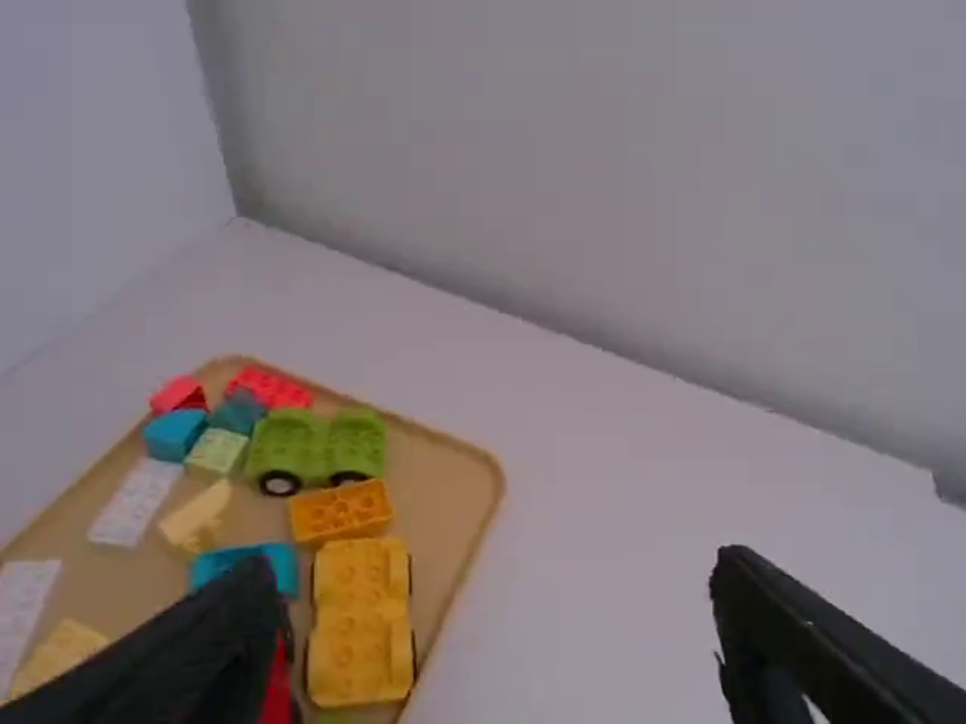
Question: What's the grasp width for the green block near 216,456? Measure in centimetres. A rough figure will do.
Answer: Around 3 cm.

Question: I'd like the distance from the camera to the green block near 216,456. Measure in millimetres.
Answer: Around 408 mm.

